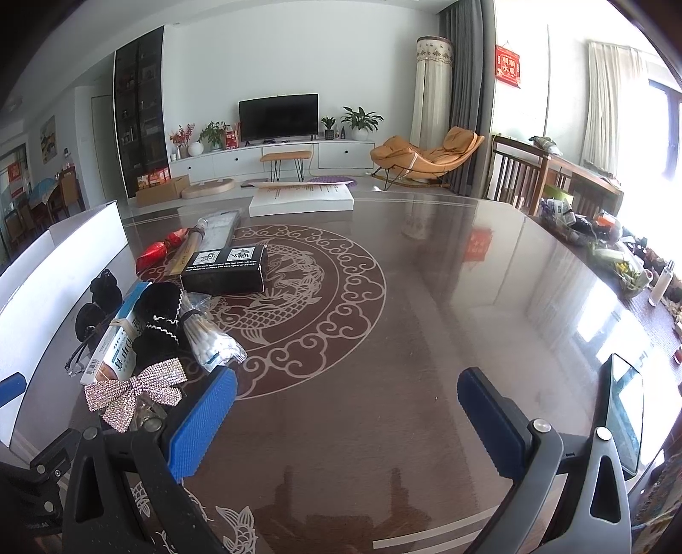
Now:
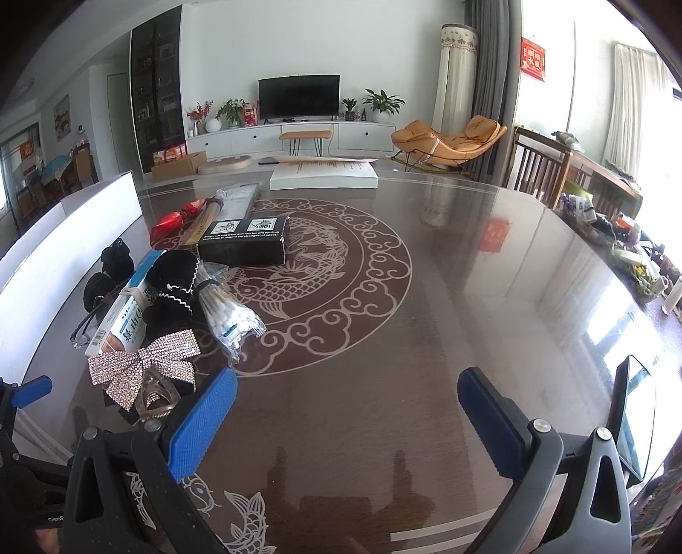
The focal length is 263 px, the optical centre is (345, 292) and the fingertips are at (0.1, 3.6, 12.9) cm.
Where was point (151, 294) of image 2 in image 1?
[140, 325]
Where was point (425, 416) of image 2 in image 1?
[404, 430]
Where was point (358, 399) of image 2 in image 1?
[336, 417]
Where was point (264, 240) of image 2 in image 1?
[243, 270]
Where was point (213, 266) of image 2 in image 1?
[196, 296]
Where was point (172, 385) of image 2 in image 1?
[163, 410]
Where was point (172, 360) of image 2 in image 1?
[161, 387]
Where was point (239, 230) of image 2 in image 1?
[219, 260]
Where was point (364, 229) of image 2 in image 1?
[339, 252]
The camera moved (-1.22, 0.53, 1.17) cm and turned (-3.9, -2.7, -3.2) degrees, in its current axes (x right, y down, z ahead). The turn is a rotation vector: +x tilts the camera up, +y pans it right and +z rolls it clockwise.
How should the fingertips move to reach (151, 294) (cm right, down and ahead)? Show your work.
Same point in image 1: (140, 325)
Lens distortion: too large to triangulate
Depth: about 20.5 cm
Right of the camera: about -18.9 cm
Down from the camera: about 0.2 cm
From the fingertips = (right, down, depth) - fingertips = (-18.9, 0.2, 20.5) - (0.1, 3.6, 12.9) = (-19.0, -3.4, 7.6) cm
Between the fingers? no
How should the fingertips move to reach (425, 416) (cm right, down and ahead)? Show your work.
Same point in image 1: (404, 430)
Lens distortion: too large to triangulate
Depth: about 16.6 cm
Right of the camera: about 5.7 cm
Down from the camera: about 8.8 cm
From the fingertips = (right, down, depth) - fingertips = (5.7, 8.8, 16.6) - (0.1, 3.6, 12.9) = (5.6, 5.2, 3.7) cm
Between the fingers? no
